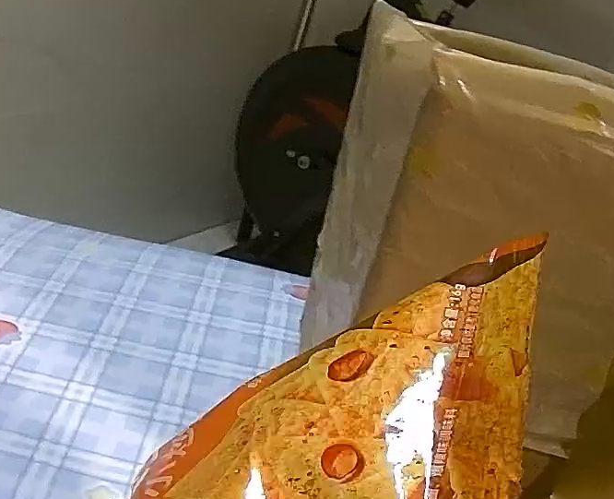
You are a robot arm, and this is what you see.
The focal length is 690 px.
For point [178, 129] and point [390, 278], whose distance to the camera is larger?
point [178, 129]

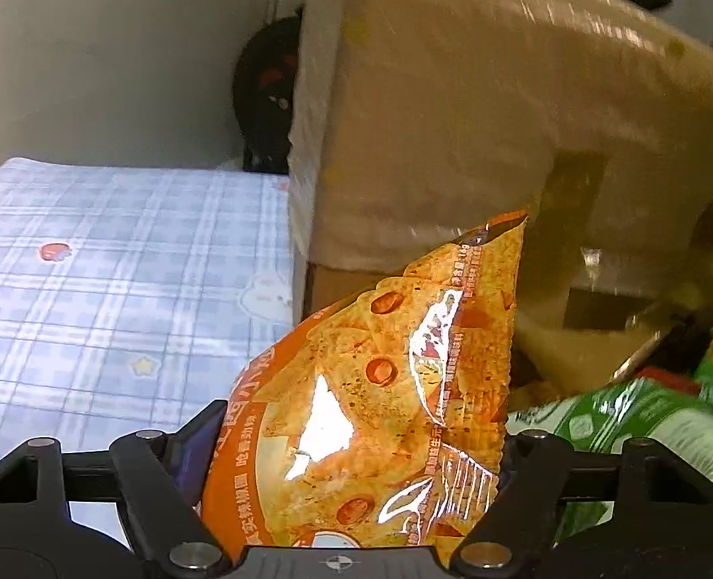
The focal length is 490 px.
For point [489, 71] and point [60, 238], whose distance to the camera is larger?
point [60, 238]

